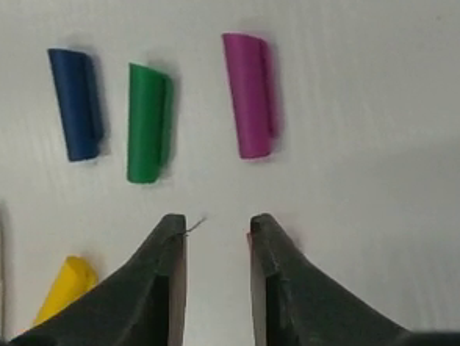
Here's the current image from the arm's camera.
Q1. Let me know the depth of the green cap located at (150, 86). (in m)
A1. 0.212 metres

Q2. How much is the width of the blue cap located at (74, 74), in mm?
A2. 15 millimetres

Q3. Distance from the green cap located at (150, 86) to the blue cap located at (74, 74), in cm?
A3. 3.1 centimetres

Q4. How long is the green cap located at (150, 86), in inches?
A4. 1.6 inches

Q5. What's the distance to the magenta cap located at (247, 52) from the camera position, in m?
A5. 0.201 metres

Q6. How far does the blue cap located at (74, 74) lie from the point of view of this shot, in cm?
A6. 22.1 centimetres

